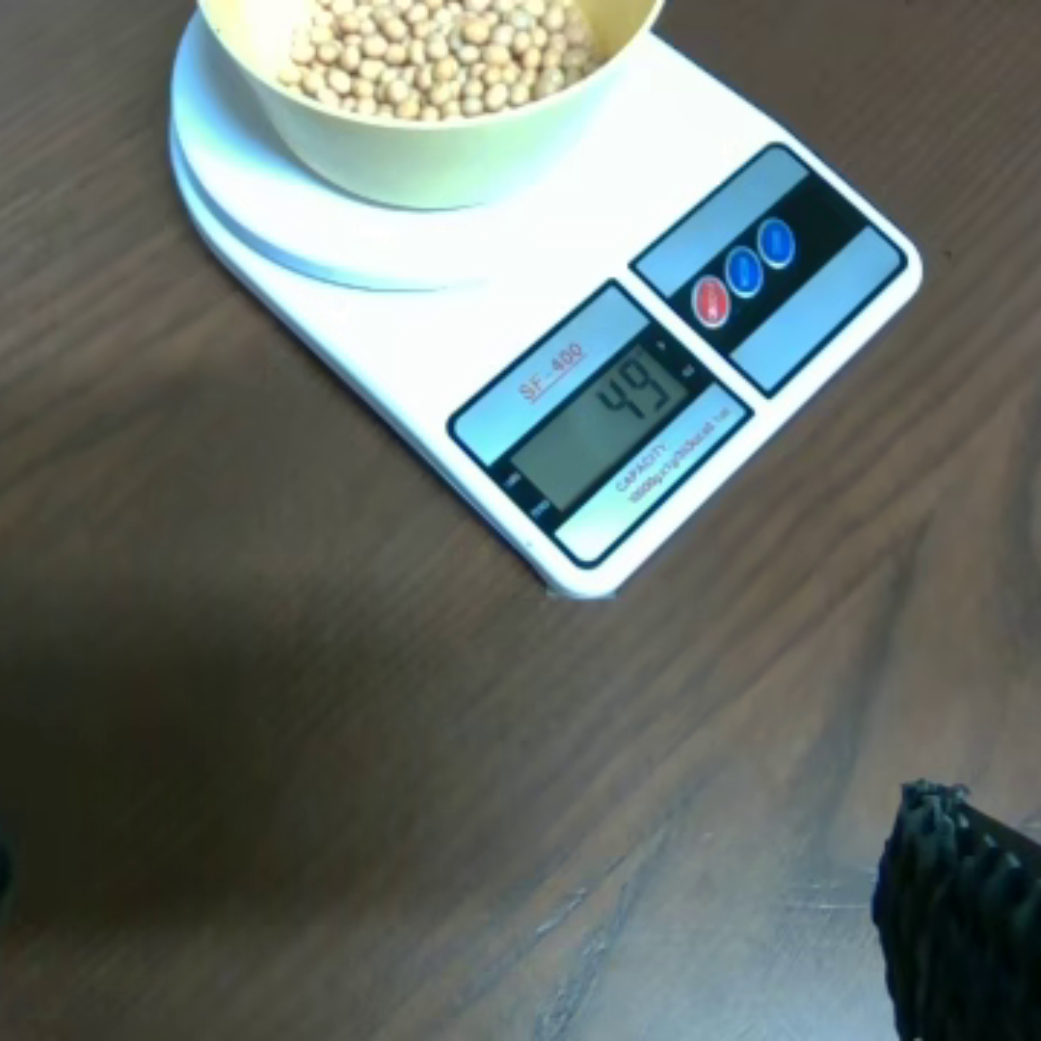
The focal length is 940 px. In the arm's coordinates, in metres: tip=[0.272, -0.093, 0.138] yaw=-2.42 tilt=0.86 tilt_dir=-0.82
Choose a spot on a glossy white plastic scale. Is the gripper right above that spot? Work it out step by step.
Glossy white plastic scale: pixel (420, 293)
Going straight down, the gripper lands at: (461, 893)
Gap right in the image ≈ -0.011 m
Gap up in the image ≈ 0.154 m
Image right, in the arm's axes = (cos(yaw), sin(yaw)) = (cos(-2.42), sin(-2.42)) = (-0.751, -0.661)
Image up, in the arm's axes = (-sin(yaw), cos(yaw)) = (0.661, -0.751)
Move = gap right × image right + gap up × image up = -0.011 × (-0.751, -0.661) + 0.154 × (0.661, -0.751) = (0.110, -0.108) m
New position = tip + move = (0.272, -0.093) + (0.110, -0.108) = (0.382, -0.201) m
Length of the move = √(0.110² + (-0.108)²) = 0.154 m
Lined up (within 0.02 m)? 0.154 ≥ 0.02, so no
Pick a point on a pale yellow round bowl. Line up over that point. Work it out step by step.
Pale yellow round bowl: pixel (452, 163)
Going straight down, the gripper lands at: (461, 893)
Gap right in the image ≈ -0.001 m
Gap up in the image ≈ 0.159 m
Image right, in the arm's axes = (cos(yaw), sin(yaw)) = (cos(-2.42), sin(-2.42)) = (-0.751, -0.661)
Image up, in the arm's axes = (-sin(yaw), cos(yaw)) = (0.661, -0.751)
Move = gap right × image right + gap up × image up = -0.001 × (-0.751, -0.661) + 0.159 × (0.661, -0.751) = (0.106, -0.119) m
New position = tip + move = (0.272, -0.093) + (0.106, -0.119) = (0.378, -0.212) m
Length of the move = √(0.106² + (-0.119)²) = 0.159 m
Lined up already (within 0.02 m)? 0.159 ≥ 0.02, so no
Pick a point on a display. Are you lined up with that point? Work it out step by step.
Display: pixel (620, 409)
Going straight down, the gripper lands at: (461, 893)
Gap right in the image ≈ 0.043 m
Gap up in the image ≈ 0.121 m
Image right, in the arm's axes = (cos(yaw), sin(yaw)) = (cos(-2.42), sin(-2.42)) = (-0.751, -0.661)
Image up, in the arm's axes = (-sin(yaw), cos(yaw)) = (0.661, -0.751)
Move = gap right × image right + gap up × image up = 0.043 × (-0.751, -0.661) + 0.121 × (0.661, -0.751) = (0.048, -0.119) m
New position = tip + move = (0.272, -0.093) + (0.048, -0.119) = (0.320, -0.212) m
Length of the move = √(0.048² + (-0.119)²) = 0.128 m
Lined up (within 0.02 m)? 0.128 ≥ 0.02, so no
